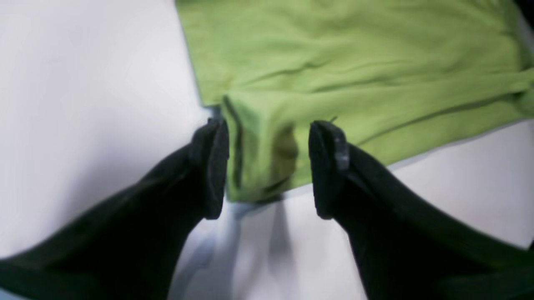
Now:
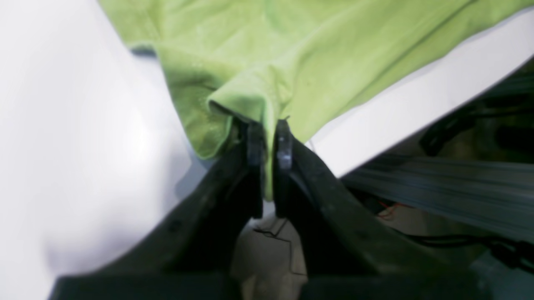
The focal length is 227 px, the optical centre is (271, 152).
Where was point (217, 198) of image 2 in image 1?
on the gripper
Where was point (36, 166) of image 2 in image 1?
out of view
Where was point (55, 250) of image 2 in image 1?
out of view
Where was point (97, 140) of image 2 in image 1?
out of view
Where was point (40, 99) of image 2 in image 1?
out of view
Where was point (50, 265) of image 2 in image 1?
out of view
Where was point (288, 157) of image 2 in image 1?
moved
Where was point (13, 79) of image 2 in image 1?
out of view
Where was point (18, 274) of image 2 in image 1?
out of view
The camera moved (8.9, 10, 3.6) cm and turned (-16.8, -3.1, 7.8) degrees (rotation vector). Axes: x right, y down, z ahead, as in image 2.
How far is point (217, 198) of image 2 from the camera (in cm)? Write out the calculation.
Same point in image 1: it moves with the camera, so can't triangulate
Estimated depth ≈ 7.3 cm
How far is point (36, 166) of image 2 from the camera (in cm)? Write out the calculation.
Same point in image 1: out of view, so can't triangulate
Estimated depth ≈ 12.4 cm
